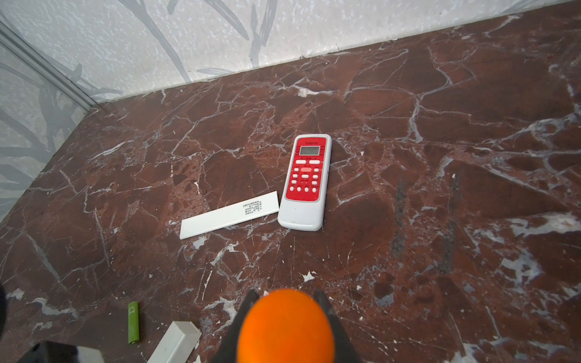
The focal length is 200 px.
Q1. Compute the depth of the spot at pixel (380, 167) in camera coordinates.
Options: 7.3 in | 10.3 in
A1. 10.3 in

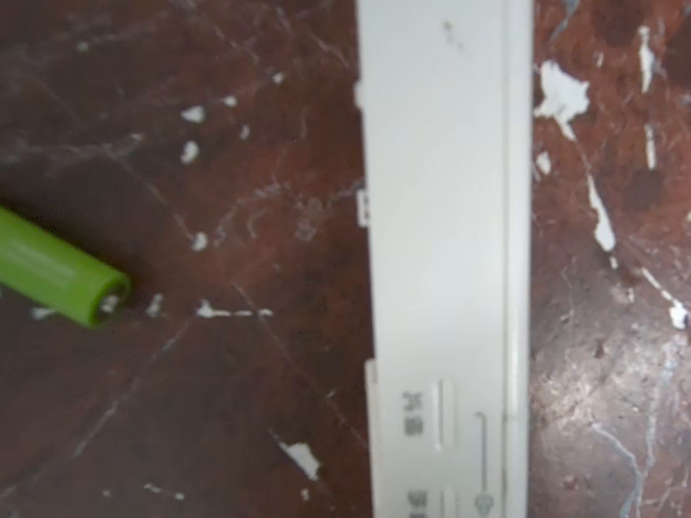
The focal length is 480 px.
Q2. Compute the depth of the spot at pixel (100, 96) in camera coordinates.
Options: 1.1 in | 7.2 in | 2.1 in | 3.9 in
A2. 3.9 in

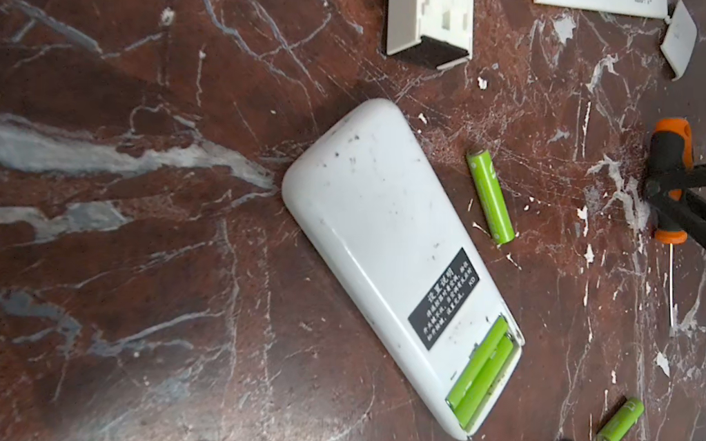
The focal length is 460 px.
Q3. Compute the depth of the spot at pixel (538, 211) in camera coordinates.
Options: 18.3 in | 35.1 in | 9.5 in | 67.4 in
A3. 9.5 in

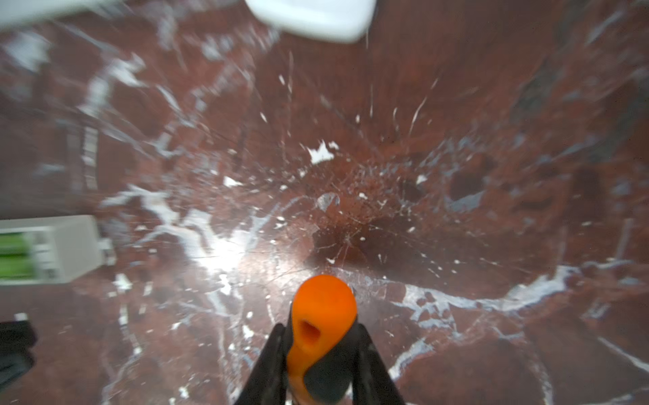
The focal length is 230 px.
Q4. Compute the depth of the spot at pixel (512, 194) in camera coordinates.
Options: 8.3 in | 4.5 in
A4. 4.5 in

